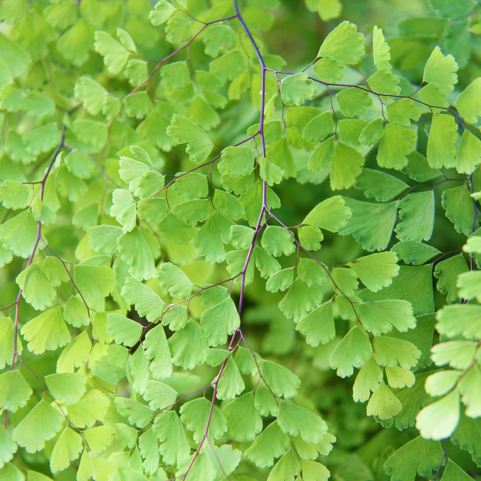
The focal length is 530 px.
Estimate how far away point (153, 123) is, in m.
0.163
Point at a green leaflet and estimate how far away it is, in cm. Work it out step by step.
Position in the image: (408, 289)
Opposite edges: (359, 295), (431, 286)
Apparent size = sqrt((431 - 359)^2 + (295 - 286)^2) = 73 px
Actual size: about 1.9 cm
Depth = focal length * actual size / apparent size = 530 * 1.9 / 73 = 13.8 cm
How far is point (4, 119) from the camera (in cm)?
16.6
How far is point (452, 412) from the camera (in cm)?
10.5
